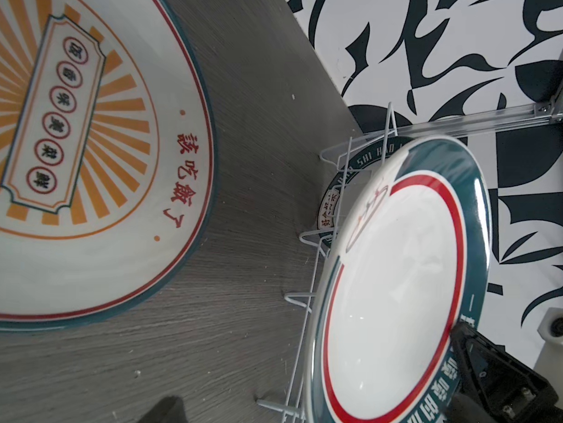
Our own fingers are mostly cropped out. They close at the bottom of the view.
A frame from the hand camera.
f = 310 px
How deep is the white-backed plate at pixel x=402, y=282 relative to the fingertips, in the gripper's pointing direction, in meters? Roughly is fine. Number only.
0.12
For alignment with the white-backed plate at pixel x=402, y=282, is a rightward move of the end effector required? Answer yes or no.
Yes
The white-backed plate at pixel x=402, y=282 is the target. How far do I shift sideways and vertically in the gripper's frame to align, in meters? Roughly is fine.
0.07 to the right and 0.03 down
